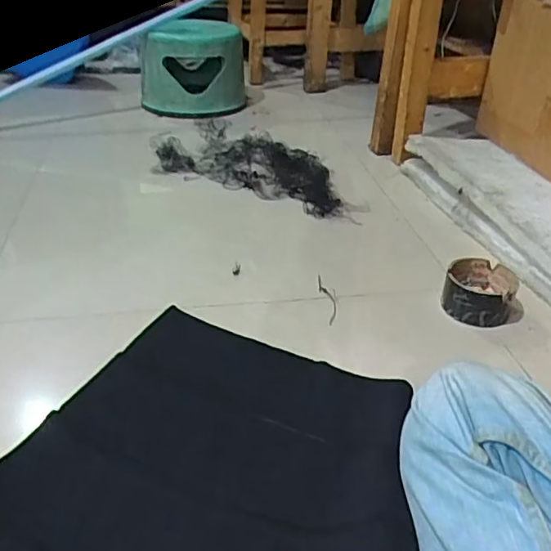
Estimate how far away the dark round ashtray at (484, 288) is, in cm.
69.3
